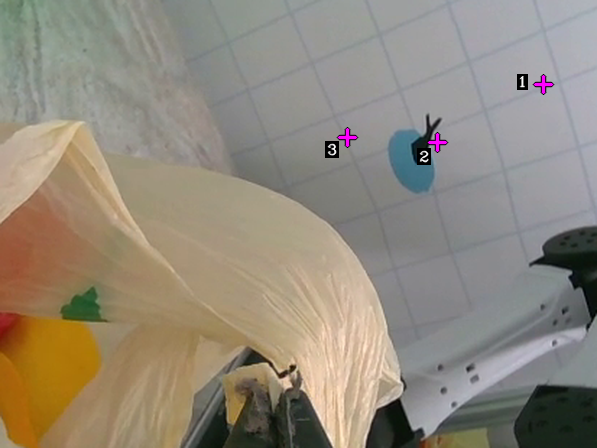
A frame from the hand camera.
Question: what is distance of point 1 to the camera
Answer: 651 mm

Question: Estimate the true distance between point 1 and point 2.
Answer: 130 mm

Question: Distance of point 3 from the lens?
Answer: 720 mm

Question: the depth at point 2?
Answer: 699 mm

